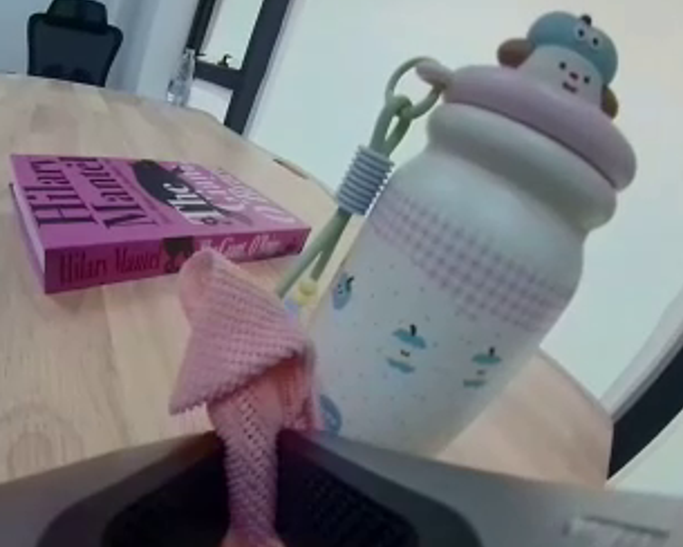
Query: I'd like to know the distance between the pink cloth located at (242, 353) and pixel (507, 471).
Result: 21.2 centimeters
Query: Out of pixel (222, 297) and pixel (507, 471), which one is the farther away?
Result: pixel (507, 471)
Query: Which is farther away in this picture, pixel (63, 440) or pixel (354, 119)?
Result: pixel (354, 119)
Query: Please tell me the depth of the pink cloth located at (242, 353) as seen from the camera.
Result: 9.0 centimeters
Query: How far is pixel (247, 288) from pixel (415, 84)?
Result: 102.7 centimeters
